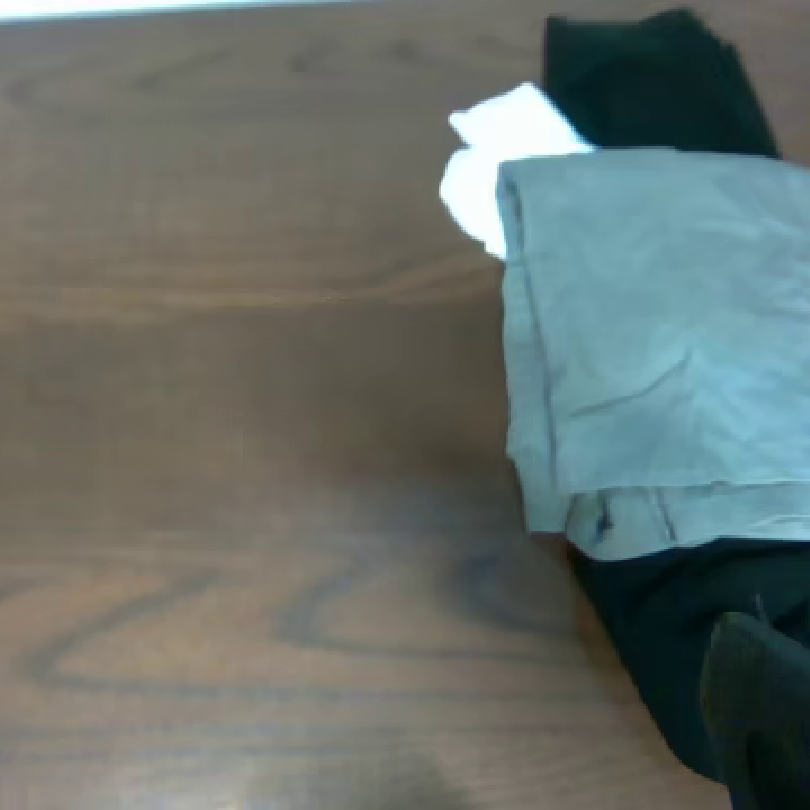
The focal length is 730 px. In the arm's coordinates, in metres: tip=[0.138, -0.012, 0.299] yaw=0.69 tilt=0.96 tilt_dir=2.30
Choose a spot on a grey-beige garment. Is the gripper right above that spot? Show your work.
Grey-beige garment: pixel (768, 390)
Going straight down, the gripper lands at: (373, 785)
Gap right in the image ≈ 0.209 m
Gap up in the image ≈ 0.181 m
Image right, in the arm's axes = (cos(yaw), sin(yaw)) = (cos(0.69), sin(0.69)) = (0.771, 0.637)
Image up, in the arm's axes = (-sin(yaw), cos(yaw)) = (-0.637, 0.771)
Move = gap right × image right + gap up × image up = 0.209 × (0.771, 0.637) + 0.181 × (-0.637, 0.771) = (0.046, 0.273) m
Goal = tip + move = (0.138, -0.012) + (0.046, 0.273) = (0.184, 0.261) m
Length of the move = √(0.046² + 0.273²) = 0.277 m
Lined up (within 0.02 m)? 0.277 ≥ 0.02, so no
